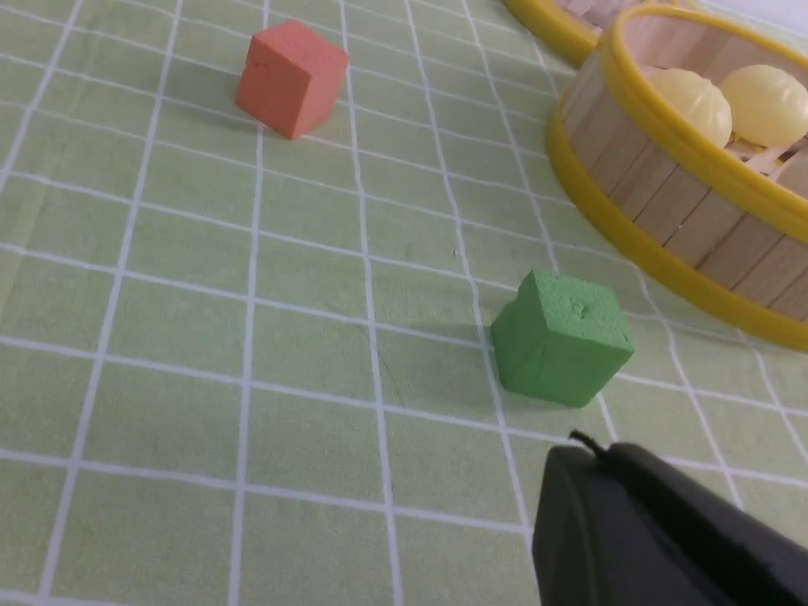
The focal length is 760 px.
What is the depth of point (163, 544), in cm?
20.4
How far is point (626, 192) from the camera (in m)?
0.371
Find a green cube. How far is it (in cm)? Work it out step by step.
Position in the image: (561, 350)
Edge pixels: (493, 322), (630, 357)
Size in pixels = √((630 − 493)² + (357 − 322)²) = 141 px
Actual size ≈ 5.1 cm
Distance from the camera = focal length × actual size / size in pixels = 760 × 5.1 / 141 = 27.5 cm
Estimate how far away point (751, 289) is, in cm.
35.3
